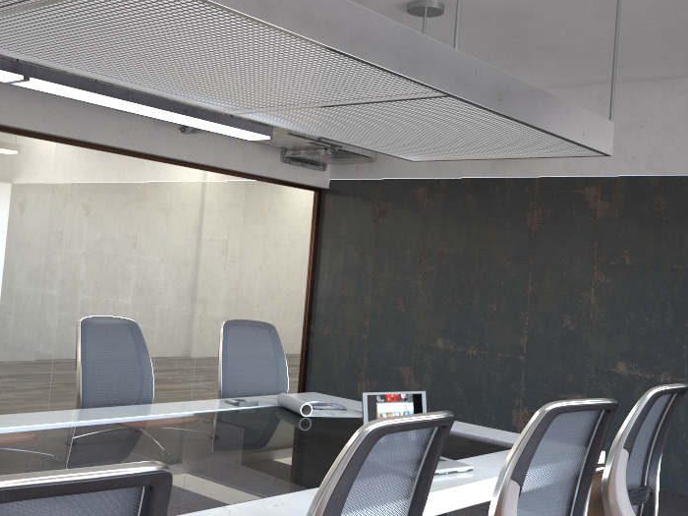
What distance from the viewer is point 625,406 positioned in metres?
7.36

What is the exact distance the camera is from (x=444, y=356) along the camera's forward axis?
27.9 feet

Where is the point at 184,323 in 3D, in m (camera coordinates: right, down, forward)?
(-1.52, 0.62, 8.25)

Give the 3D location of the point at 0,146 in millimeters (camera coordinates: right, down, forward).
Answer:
(-2687, -868, 6711)

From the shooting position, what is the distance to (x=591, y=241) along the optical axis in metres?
7.63

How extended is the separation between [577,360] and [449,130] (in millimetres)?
3688

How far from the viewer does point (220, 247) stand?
8.55 metres

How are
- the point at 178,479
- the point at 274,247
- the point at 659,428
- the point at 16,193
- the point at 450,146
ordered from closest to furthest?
1. the point at 178,479
2. the point at 659,428
3. the point at 450,146
4. the point at 16,193
5. the point at 274,247

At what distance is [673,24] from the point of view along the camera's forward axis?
19.2 feet

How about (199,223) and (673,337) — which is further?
(199,223)

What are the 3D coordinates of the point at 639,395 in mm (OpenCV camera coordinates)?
(2427, 1130, 7290)

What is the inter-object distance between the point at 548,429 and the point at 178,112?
362cm

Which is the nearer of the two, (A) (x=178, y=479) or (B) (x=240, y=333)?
(A) (x=178, y=479)

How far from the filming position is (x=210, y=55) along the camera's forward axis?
11.1 ft

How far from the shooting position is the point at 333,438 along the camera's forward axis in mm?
4032

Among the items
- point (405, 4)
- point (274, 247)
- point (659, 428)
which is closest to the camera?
point (659, 428)

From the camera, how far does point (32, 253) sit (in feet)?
22.9

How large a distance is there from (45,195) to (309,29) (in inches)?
185

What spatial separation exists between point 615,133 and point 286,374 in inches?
151

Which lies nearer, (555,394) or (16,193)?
(16,193)

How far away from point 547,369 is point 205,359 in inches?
127

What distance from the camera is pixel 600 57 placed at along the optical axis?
6.80 metres

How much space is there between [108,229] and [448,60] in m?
4.66
